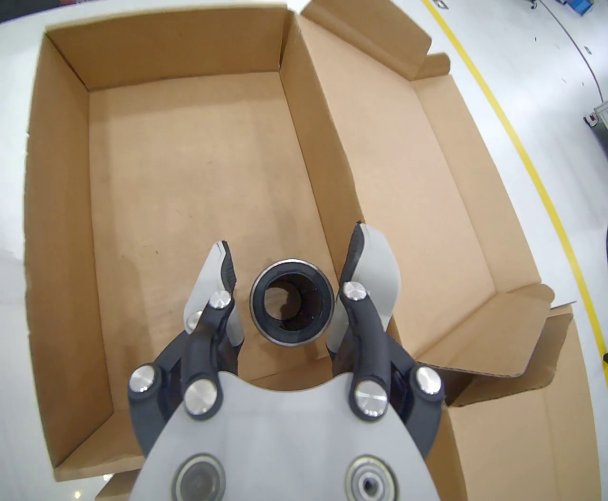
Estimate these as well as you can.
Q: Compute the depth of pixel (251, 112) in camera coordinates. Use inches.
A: 9.4 inches
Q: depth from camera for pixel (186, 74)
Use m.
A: 0.232 meters
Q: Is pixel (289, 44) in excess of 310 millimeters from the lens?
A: no
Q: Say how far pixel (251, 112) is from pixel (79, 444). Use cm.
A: 30.0 centimeters
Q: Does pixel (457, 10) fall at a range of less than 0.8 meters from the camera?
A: no
